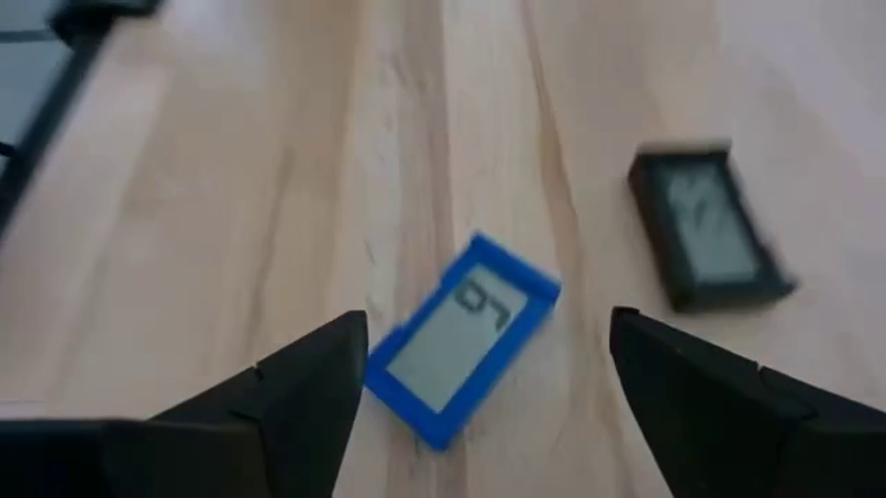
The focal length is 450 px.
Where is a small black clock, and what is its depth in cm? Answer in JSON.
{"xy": [721, 271], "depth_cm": 14.8}
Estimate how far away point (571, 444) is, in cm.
13.3
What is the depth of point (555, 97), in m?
0.20
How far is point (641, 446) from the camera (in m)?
0.13
